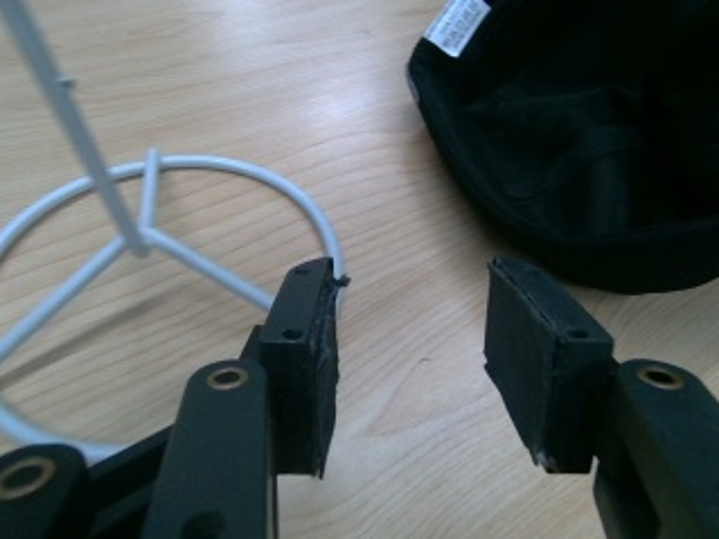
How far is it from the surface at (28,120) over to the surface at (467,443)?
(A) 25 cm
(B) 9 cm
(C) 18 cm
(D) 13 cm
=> A
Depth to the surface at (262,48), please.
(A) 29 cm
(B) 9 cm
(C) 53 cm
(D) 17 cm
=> A
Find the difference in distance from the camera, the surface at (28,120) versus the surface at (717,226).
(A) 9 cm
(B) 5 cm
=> A
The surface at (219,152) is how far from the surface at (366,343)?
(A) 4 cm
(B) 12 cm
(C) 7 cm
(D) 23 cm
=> B
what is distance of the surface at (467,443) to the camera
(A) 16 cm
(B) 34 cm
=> A
